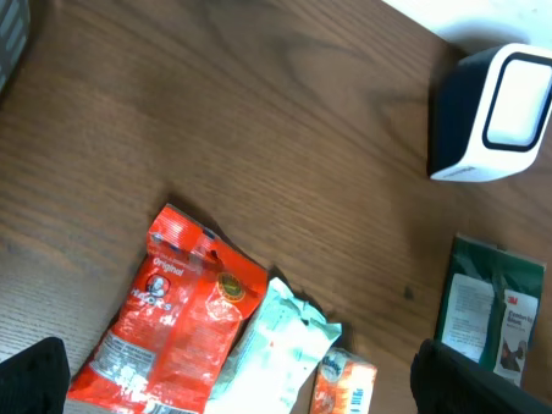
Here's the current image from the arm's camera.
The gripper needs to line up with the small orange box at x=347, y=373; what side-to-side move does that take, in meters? right 0.094 m
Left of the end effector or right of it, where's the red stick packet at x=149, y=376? left
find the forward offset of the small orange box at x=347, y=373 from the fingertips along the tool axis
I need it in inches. about 6.8 in
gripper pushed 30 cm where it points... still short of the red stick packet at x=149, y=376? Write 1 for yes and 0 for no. 0
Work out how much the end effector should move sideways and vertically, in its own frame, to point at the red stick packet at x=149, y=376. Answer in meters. left 0.065 m, down 0.164 m
